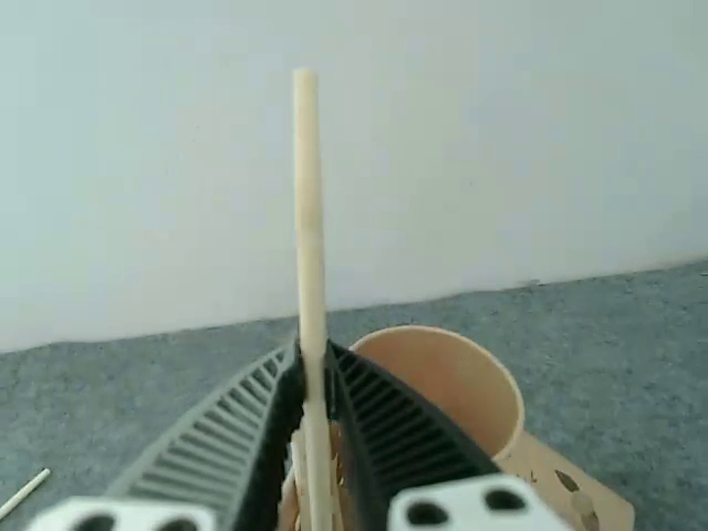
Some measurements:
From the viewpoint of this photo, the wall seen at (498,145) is 0.489 metres away.
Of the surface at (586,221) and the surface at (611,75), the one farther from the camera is the surface at (586,221).
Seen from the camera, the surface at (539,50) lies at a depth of 0.449 metres.
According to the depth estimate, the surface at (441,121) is 0.459 metres from the camera.
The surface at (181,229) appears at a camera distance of 0.451 metres.
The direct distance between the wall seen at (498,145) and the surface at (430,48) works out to 0.121 metres.
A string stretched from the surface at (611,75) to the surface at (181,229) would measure 0.432 metres.
